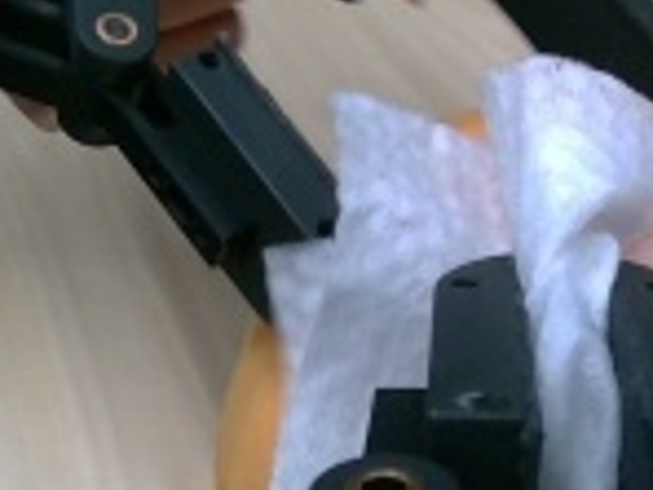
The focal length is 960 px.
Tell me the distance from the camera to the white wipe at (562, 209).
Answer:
The camera is 94 mm from the white wipe at (562, 209).
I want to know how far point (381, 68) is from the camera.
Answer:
Maybe 344 mm.
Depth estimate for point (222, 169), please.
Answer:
Approximately 123 mm.
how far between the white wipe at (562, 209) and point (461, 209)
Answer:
Roughly 31 mm.
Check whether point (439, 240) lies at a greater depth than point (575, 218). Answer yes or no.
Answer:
Yes.
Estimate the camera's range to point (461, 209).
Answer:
Approximately 125 mm.
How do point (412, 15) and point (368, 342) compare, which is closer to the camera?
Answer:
Point (368, 342) is nearer the lens.
